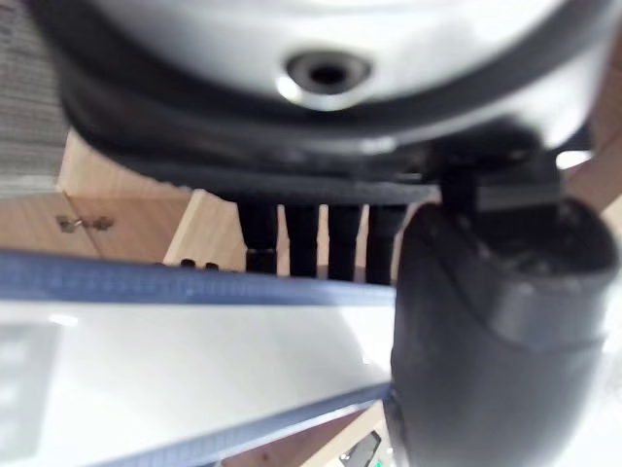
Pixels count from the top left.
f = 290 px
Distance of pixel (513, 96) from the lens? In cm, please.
Roughly 3.6 centimetres
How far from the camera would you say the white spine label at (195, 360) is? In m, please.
Roughly 0.055 metres
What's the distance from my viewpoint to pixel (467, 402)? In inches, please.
Roughly 1.9 inches
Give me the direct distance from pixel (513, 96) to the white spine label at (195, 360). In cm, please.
Roughly 6.5 centimetres
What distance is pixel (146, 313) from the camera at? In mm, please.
Roughly 49 millimetres
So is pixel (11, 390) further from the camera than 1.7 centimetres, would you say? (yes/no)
Yes
